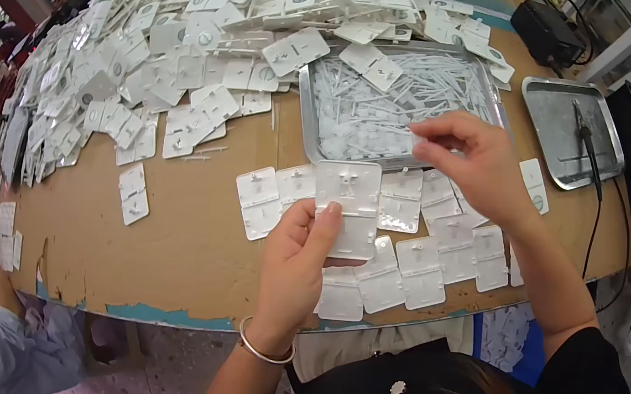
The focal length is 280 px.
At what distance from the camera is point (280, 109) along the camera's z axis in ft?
1.266

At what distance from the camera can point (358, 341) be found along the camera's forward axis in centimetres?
42.1

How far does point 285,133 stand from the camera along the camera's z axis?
376 millimetres

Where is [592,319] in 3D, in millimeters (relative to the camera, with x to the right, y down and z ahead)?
(317, 140, 176)

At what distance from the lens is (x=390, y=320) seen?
12.10 inches

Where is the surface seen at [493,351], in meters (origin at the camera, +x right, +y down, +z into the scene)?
(0.764, 0.679, 0.903)

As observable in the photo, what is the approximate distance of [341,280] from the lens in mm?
317

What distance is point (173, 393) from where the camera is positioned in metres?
1.015

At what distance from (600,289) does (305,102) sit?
6.627 feet

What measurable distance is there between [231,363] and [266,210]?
18.5 cm

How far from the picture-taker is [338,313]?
30.6cm

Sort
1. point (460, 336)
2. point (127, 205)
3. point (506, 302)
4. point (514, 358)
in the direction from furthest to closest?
point (514, 358) → point (460, 336) → point (127, 205) → point (506, 302)

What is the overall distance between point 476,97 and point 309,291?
1.262 ft

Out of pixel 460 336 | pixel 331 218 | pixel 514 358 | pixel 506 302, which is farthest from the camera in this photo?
pixel 514 358

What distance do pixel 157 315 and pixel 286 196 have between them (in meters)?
0.251

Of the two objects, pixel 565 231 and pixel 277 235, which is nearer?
pixel 277 235

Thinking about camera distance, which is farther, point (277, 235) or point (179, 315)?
point (179, 315)

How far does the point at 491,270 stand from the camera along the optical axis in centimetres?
31.0

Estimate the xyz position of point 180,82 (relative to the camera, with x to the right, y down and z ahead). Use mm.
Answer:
(-212, -177, 369)

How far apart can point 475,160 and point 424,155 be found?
1.83 inches

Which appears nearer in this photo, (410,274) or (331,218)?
(331,218)

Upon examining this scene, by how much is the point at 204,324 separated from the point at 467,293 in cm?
34.9

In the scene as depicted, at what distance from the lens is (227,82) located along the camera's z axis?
376 millimetres
